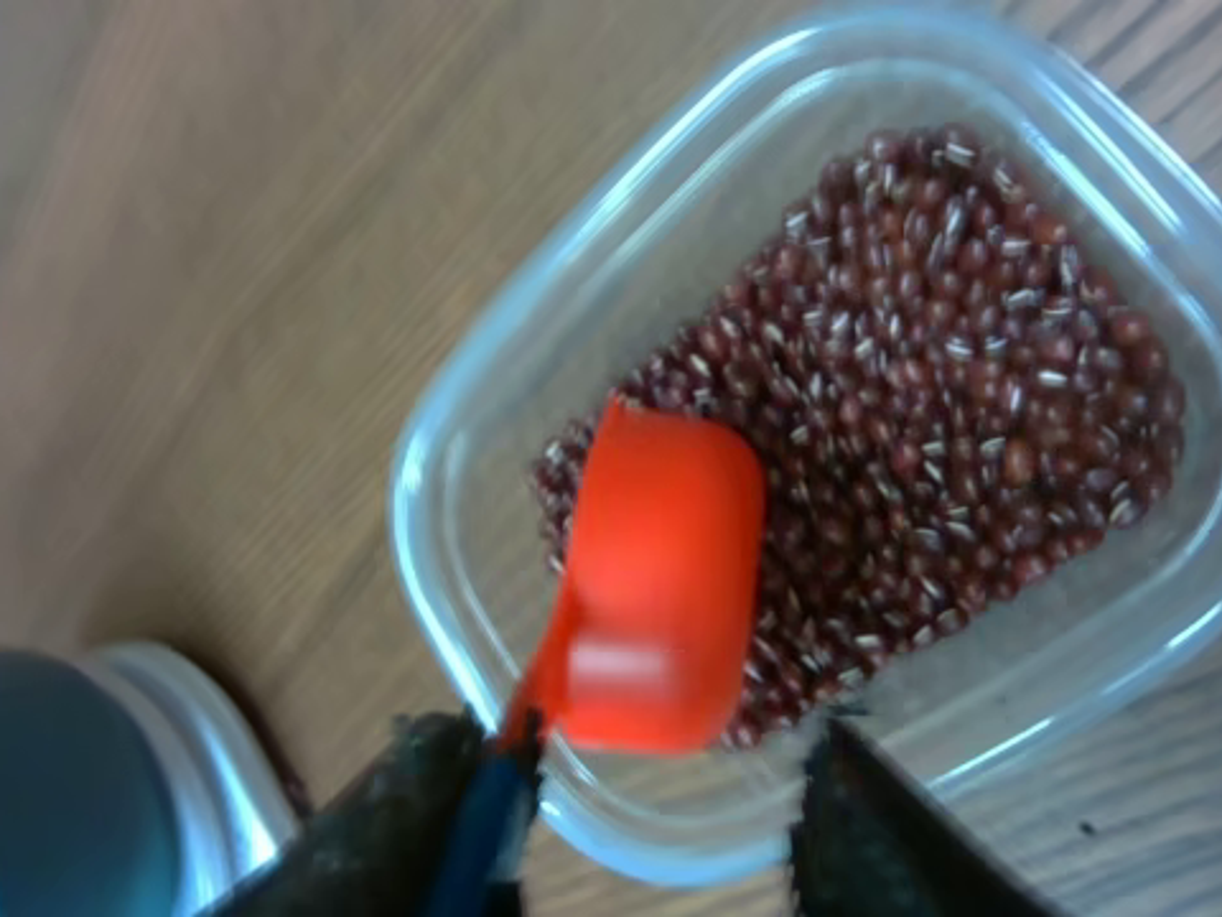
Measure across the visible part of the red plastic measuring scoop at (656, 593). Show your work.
True size: about 3.8 cm
Endpoints: (567, 565), (752, 623)
Size in pixels = sqrt((752 - 567)^2 + (623 - 565)^2) = 194 px
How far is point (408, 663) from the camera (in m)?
0.291
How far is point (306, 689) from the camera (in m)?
0.320
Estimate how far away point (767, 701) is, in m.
0.188
